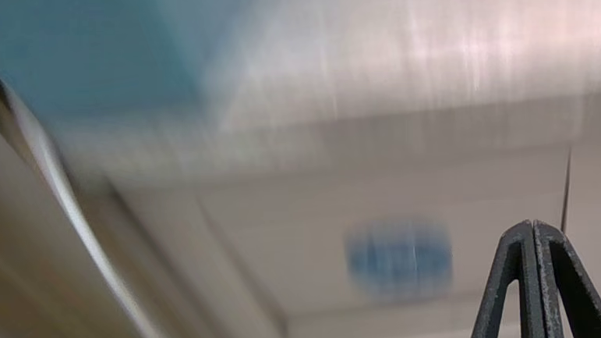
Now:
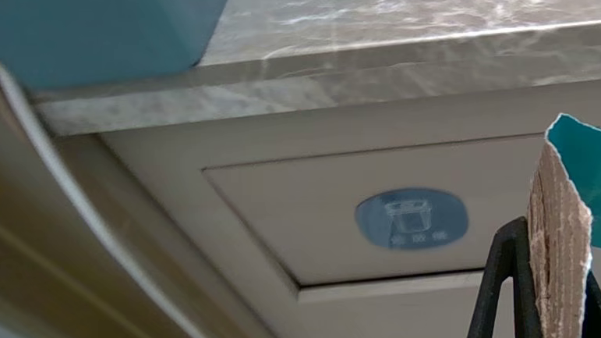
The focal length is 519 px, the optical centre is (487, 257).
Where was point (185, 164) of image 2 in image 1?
[193, 219]
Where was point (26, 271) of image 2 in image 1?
[37, 318]
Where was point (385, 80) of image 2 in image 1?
[378, 141]
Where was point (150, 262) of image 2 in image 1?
[153, 310]
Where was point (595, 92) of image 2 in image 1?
[562, 152]
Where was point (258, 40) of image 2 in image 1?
[269, 109]
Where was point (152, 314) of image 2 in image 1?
out of view
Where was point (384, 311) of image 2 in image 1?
out of view
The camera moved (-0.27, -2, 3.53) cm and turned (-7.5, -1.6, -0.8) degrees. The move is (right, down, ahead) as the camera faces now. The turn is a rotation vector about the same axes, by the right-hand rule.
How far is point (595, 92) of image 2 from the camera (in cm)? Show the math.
Same point in image 1: (562, 152)
Lens distortion: small
Corrected for the turn = (562, 152) rotated by (7.5, 1.6, 0.8) degrees = (582, 79)
Disparity in x = 582 − 595 = -13 px
Pixels from centre = 582 − 487 = 95 px
Depth = (focal length × move right − pixels from centre × move ahead) ÷ disparity = (519 × (-0.27) − 95 × 3.53) ÷ (-13) = (-140.13 − 335.35) ÷ (-13) = -475.48 ÷ (-13) = 36.6 cm
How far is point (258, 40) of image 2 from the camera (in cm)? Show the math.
Same point in image 1: (269, 109)
Lens distortion: small
Corrected for the turn = (269, 109) rotated by (7.5, 1.6, 0.8) degrees = (279, 31)
Disparity in x = 279 − 258 = 21 px
Pixels from centre = 279 − 487 = -208 px
Depth = (focal length × move right − pixels from centre × move ahead) ÷ disparity = (519 × (-0.27) − (-208) × 3.53) ÷ 21 = (-140.13 − (-734.24)) ÷ 21 = 594.11 ÷ 21 = 28.3 cm
